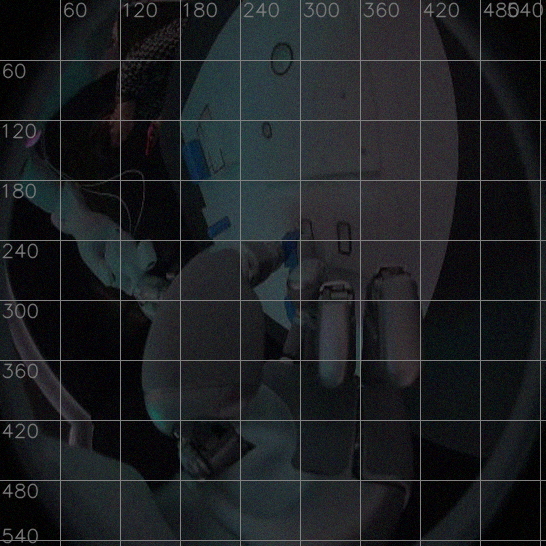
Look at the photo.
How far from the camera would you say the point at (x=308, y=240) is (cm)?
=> 13.1
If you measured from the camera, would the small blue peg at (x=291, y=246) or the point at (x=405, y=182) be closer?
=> point at (x=405, y=182)
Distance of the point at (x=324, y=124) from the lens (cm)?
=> 8.3
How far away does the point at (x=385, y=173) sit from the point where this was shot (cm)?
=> 7.8
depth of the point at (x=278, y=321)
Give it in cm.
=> 32.6
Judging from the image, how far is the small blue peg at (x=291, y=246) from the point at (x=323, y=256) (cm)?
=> 3.2
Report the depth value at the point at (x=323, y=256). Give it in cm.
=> 14.2
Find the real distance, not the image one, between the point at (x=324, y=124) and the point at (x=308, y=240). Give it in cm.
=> 7.5
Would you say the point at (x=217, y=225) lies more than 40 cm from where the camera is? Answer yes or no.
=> no
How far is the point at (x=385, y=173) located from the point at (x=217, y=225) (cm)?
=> 21.4
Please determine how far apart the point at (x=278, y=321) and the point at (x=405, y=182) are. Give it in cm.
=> 29.6
